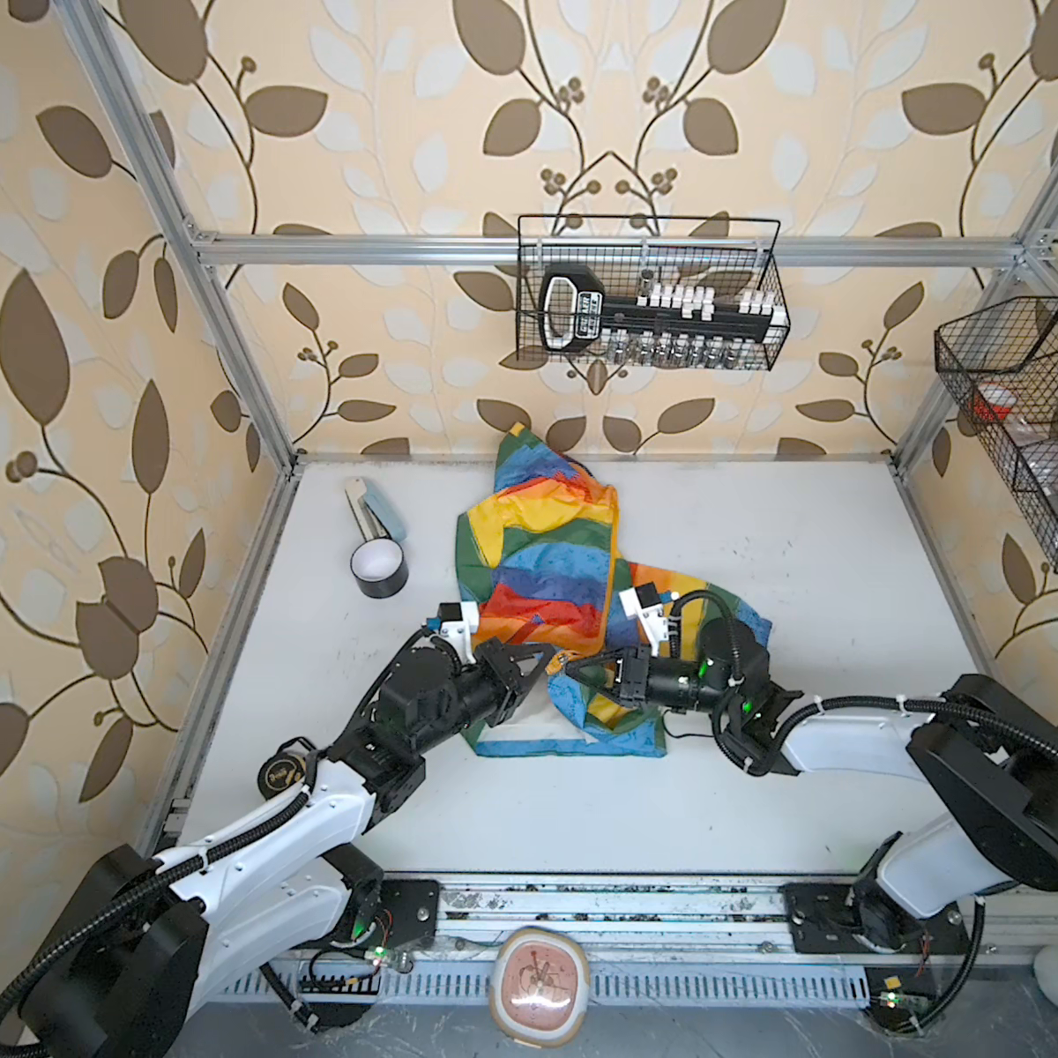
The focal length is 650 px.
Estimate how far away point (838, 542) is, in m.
1.115
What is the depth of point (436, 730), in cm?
67.2
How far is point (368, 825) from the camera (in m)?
0.602
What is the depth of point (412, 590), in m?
1.053
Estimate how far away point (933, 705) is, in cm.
51.5
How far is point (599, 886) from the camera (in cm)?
78.6
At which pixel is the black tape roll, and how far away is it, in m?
(378, 566), 1.077 m
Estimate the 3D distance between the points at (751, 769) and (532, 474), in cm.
59.3
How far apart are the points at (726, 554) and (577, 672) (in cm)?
43.3
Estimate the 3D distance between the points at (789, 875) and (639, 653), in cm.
34.6
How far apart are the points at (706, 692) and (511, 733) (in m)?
0.308
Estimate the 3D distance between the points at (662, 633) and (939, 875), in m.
0.345
